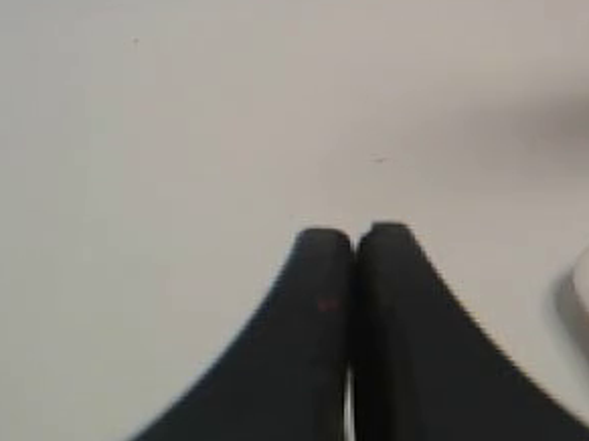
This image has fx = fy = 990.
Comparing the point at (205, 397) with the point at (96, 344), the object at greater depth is the point at (96, 344).
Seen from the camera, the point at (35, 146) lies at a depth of 51.9 centimeters.
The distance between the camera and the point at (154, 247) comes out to 44.4 centimeters.
